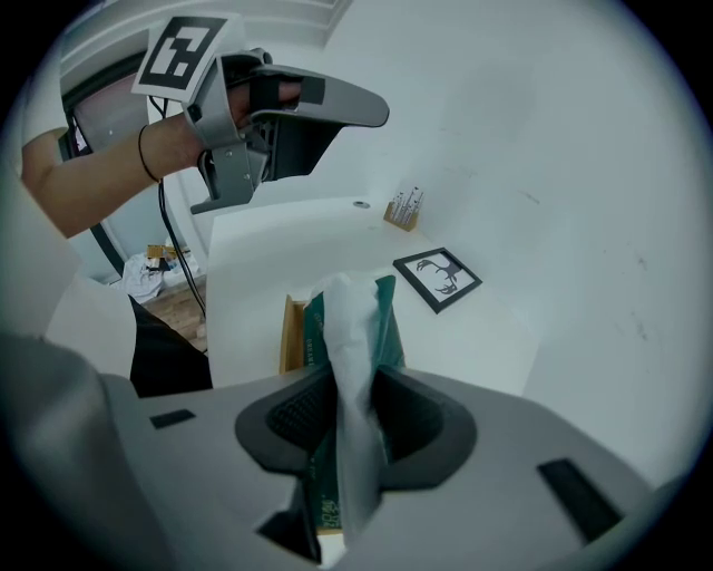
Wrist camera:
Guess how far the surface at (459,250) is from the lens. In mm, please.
I'd say 416 mm.
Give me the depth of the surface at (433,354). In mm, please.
Somewhere near 247 mm.
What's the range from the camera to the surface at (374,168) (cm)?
It's about 57.7 cm away.
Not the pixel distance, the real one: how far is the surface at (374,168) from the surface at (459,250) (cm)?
Straight line: 44.3 cm.
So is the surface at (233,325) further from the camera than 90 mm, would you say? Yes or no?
yes
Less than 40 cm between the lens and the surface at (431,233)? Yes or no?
no
